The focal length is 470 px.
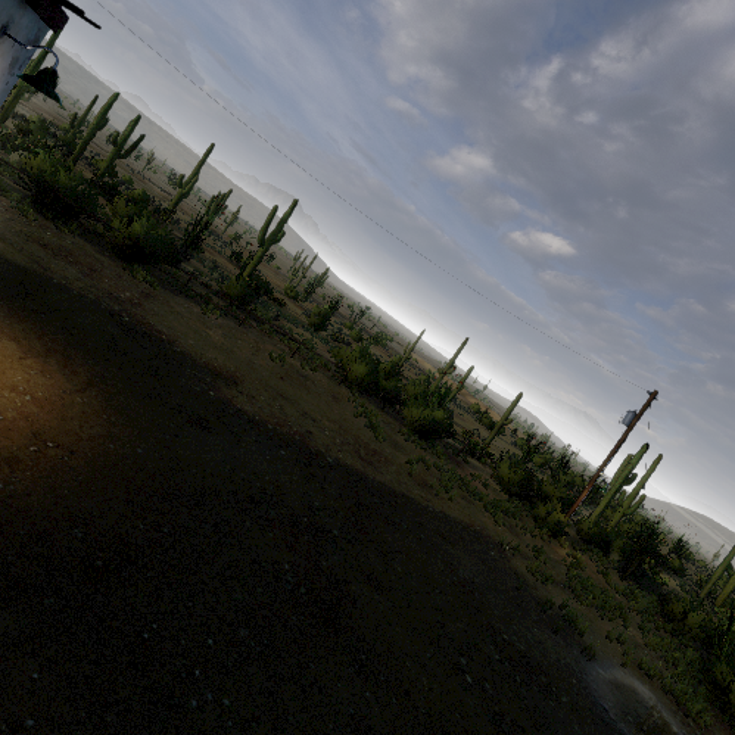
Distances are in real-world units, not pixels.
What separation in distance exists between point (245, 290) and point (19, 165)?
1185 centimetres

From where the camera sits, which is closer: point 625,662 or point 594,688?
point 594,688

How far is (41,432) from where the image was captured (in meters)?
5.99

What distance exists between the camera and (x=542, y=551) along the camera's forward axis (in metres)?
17.1

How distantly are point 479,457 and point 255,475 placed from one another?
21.3m

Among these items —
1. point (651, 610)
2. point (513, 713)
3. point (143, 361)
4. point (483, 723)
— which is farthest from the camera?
point (651, 610)

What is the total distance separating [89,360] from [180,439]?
7.08ft

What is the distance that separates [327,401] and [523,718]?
1158 centimetres

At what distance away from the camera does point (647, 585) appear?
79.8ft

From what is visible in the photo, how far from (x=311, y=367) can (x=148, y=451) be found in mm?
13986

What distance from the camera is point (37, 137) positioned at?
36.1 m

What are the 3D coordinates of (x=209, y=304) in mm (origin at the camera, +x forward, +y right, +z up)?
(18897, -6252, 2604)

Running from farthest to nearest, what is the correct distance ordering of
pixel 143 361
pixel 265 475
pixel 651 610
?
pixel 651 610
pixel 143 361
pixel 265 475

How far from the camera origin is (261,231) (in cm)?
3375

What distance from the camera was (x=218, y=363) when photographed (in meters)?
13.1

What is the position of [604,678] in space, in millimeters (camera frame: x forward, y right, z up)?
(11337, 5515, -7135)

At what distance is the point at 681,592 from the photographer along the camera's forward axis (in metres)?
35.8

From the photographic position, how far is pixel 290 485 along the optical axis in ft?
30.6

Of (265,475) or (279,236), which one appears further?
(279,236)

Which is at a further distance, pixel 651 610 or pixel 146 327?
pixel 651 610

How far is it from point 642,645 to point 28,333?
1915 cm

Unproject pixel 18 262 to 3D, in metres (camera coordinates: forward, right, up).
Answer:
(9.93, -7.23, 2.22)

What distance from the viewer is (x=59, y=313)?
357 inches
